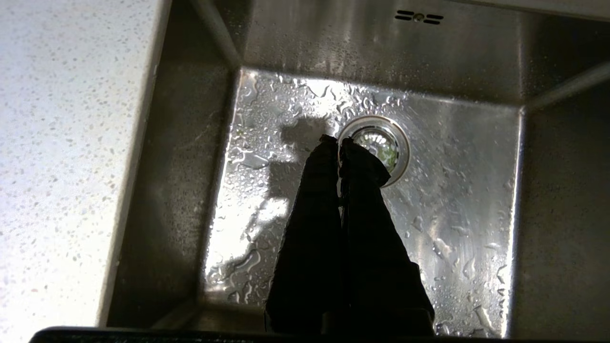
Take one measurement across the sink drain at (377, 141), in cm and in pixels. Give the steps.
Real size ≈ 11.1 cm
Edges: (355, 119), (404, 169)
Apparent size = sqrt((404 - 355)^2 + (169 - 119)^2) = 70 px
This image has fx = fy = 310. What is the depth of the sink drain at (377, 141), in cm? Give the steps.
Depth = focal length * real size / apparent size = 310 * 11.1 / 70 = 49.2 cm
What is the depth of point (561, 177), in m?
0.411
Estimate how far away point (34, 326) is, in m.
0.259
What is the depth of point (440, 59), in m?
0.391
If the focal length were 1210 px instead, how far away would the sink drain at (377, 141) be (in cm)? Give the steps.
Depth = focal length * real size / apparent size = 1210 * 11.1 / 70 = 191.9 cm
